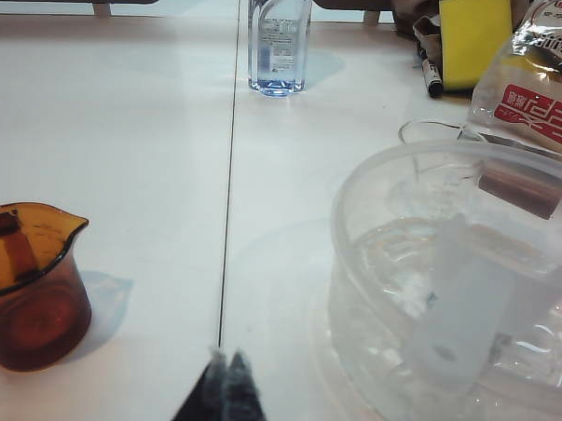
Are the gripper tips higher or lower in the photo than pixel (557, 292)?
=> lower
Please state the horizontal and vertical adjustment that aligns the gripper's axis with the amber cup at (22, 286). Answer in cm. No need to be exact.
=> left by 9 cm; down by 4 cm
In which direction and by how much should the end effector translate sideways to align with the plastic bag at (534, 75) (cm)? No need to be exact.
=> right by 21 cm
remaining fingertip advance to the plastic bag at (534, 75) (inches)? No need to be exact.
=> 11 in
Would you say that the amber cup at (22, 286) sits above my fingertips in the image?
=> yes
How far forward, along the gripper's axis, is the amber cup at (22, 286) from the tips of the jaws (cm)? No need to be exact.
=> 6 cm
